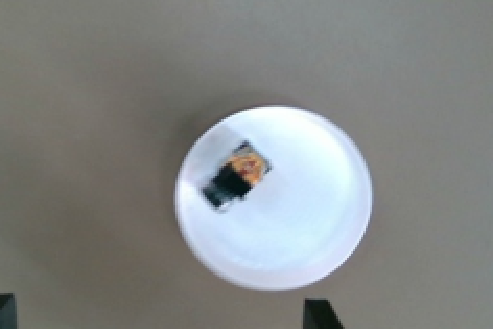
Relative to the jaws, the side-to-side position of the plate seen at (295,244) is 0.113 m to the right.
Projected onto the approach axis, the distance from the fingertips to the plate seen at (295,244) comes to 0.317 m.
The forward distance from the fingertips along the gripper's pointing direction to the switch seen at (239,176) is 0.287 m.
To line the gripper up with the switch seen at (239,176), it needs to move 0.053 m to the right.
